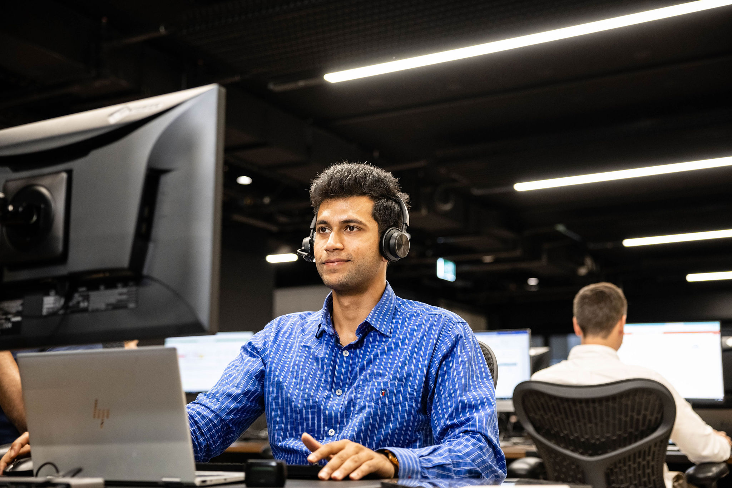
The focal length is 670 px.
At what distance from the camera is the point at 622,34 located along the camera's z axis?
4.03 metres

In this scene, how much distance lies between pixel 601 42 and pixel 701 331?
6.30 feet

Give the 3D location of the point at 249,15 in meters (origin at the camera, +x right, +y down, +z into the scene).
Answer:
(-0.58, -1.13, 3.32)

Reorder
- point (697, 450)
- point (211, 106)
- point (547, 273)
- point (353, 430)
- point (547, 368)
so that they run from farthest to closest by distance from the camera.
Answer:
point (547, 273), point (547, 368), point (697, 450), point (353, 430), point (211, 106)

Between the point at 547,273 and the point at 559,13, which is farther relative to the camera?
the point at 547,273

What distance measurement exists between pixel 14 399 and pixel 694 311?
1327 cm

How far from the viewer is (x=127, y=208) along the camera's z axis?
3.00ft

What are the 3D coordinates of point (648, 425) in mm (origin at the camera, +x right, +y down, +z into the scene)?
(892, 574, 2129)

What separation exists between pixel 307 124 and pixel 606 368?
354cm

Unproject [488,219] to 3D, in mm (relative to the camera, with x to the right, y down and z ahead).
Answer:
(1480, -297, 8117)

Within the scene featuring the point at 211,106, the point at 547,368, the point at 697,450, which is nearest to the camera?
the point at 211,106

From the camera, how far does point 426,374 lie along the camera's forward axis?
1.41 m

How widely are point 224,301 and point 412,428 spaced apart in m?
6.09

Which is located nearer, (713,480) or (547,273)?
(713,480)

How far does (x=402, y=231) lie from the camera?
1.62m

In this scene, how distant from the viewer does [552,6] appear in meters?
3.07

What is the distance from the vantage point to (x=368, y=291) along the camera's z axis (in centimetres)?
159

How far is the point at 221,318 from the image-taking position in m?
7.23

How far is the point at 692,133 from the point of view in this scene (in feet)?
16.1

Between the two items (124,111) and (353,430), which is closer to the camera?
(124,111)

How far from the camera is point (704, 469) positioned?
7.93 ft

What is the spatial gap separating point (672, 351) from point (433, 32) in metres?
1.95

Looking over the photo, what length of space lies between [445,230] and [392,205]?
6212 millimetres
